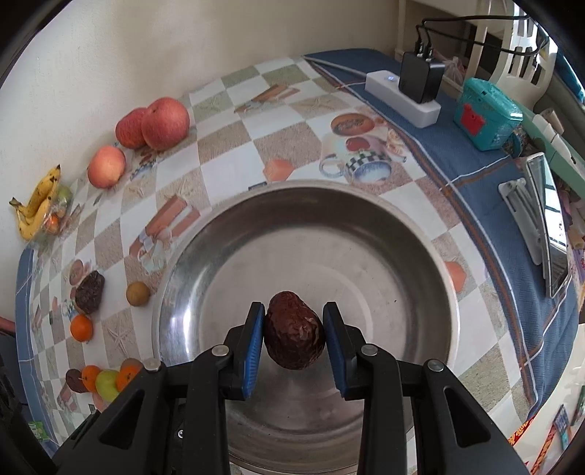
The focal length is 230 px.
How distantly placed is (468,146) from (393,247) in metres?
0.21

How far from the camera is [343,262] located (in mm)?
177

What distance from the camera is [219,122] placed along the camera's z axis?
26.4 centimetres

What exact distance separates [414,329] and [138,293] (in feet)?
0.80

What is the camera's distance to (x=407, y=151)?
0.656 feet

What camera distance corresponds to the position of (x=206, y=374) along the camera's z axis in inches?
2.45

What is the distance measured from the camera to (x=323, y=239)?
18.4 cm

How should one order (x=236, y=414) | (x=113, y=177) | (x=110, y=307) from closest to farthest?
1. (x=236, y=414)
2. (x=110, y=307)
3. (x=113, y=177)

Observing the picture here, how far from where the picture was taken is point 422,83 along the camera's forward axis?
17.1 cm

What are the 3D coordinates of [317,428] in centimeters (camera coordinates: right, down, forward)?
(2.0, 13.8, 13.4)

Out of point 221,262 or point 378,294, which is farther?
point 221,262

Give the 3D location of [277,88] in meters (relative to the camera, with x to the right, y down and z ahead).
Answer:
(-0.021, -0.251, 0.280)

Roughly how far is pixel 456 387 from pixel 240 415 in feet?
0.53

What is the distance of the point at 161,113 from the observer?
216 mm

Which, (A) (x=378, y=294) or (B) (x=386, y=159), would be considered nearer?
(A) (x=378, y=294)

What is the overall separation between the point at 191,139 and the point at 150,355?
274 millimetres

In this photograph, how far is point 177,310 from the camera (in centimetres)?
16.4

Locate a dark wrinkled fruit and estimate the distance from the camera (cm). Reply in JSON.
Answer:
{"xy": [294, 330], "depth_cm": 9.8}
